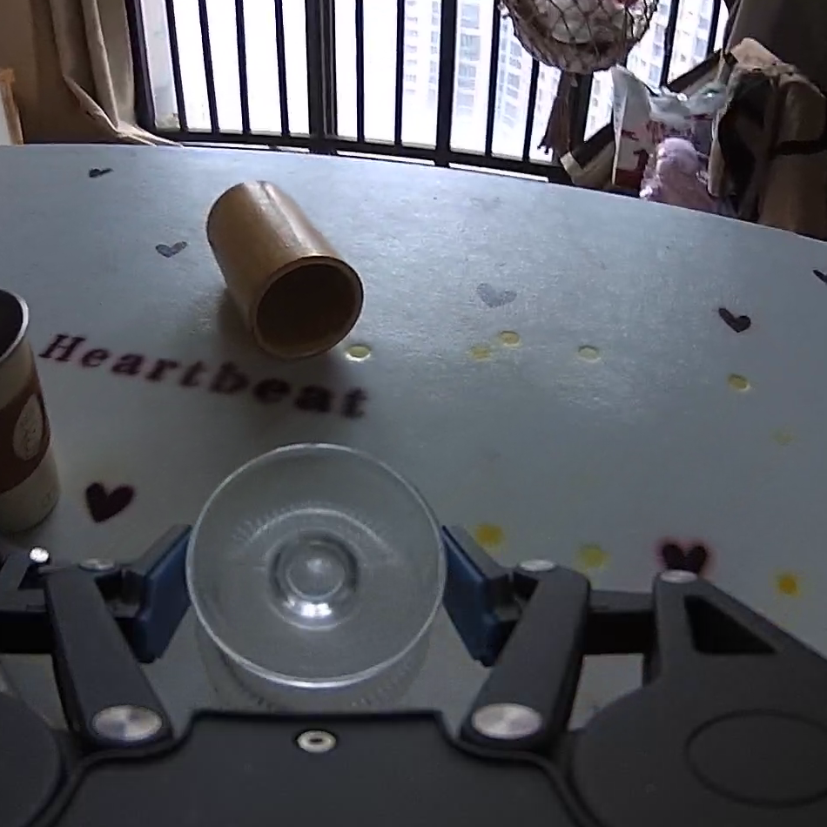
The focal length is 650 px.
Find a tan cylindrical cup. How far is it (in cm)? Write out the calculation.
Pixel: (296, 297)
Edges: (230, 295), (328, 243)
Size in the image = √((328 − 230)² + (295 − 243)²) = 111 px
Actual size ≈ 6.4 cm
Distance = focal length × actual size / size in the image = 650 × 6.4 / 111 = 37.5 cm
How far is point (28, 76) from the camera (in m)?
1.858
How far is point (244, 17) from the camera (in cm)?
185.2
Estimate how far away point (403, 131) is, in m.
1.971
